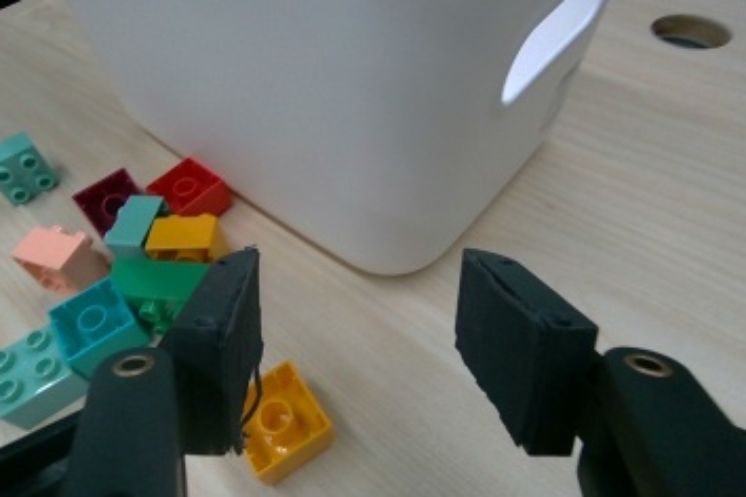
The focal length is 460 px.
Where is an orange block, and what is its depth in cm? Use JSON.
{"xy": [55, 255], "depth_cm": 21.6}
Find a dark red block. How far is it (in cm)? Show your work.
Pixel: (194, 190)
Edges: (168, 173), (220, 213)
Span in the image = √((220 − 168)² + (213 − 173)²) = 66 px
Physical span ≈ 3.7 cm
Distance from the camera = focal length × physical span / span in the image = 460 × 3.7 / 66 = 25.8 cm
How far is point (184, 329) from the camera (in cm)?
7.1
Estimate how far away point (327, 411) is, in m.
0.190
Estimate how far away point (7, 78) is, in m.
0.383
